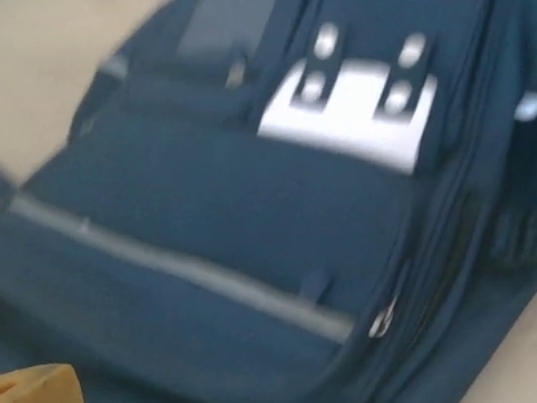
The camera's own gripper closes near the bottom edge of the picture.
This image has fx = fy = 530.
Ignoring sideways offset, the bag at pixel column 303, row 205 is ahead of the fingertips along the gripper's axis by 19.2 cm.
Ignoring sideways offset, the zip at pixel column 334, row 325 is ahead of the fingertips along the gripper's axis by 12.5 cm.
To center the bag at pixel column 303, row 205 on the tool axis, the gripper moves 1.7 cm to the left and 6.1 cm down.
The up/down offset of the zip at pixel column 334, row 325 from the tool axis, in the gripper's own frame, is 9.0 cm down.
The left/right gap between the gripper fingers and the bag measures 1.7 cm to the left.
